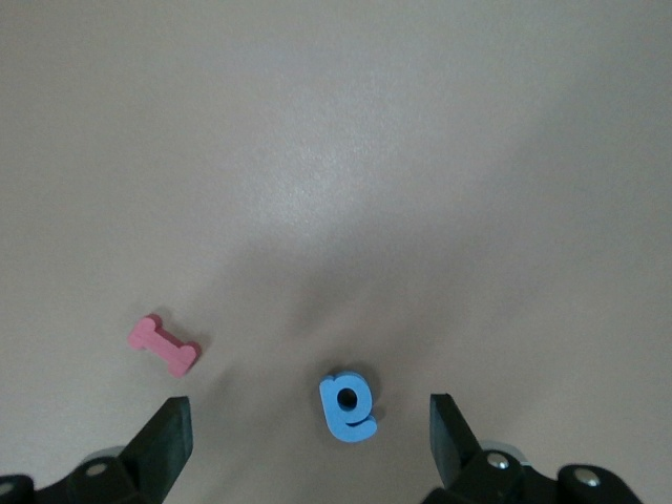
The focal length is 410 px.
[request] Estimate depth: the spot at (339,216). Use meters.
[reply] 0.197 meters
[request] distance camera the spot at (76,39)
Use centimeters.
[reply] 19.0 centimeters
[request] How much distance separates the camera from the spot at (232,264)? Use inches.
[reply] 7.8 inches
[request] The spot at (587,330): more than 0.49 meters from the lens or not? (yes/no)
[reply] no
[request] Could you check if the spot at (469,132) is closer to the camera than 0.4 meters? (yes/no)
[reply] yes
